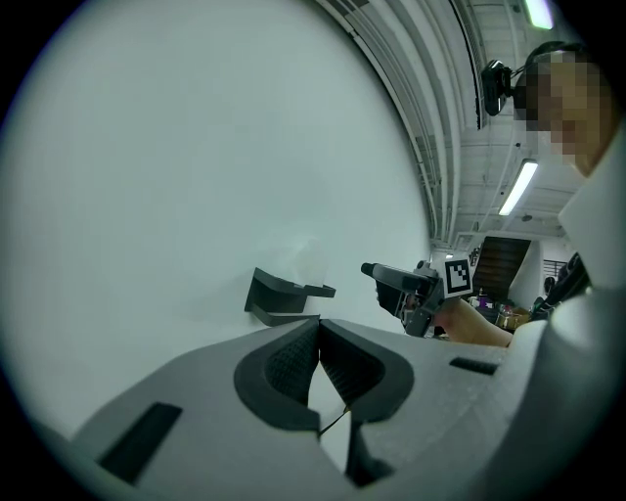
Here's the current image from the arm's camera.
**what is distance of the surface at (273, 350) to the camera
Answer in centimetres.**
The depth is 6.8 cm.

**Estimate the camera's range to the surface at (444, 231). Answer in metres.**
2.531 m.

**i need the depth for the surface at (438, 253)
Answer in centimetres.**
Maybe 409.1 cm.

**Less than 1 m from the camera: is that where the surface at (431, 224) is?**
No

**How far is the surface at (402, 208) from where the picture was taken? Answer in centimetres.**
Roughly 106.2 cm from the viewpoint.

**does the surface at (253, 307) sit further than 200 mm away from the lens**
Yes

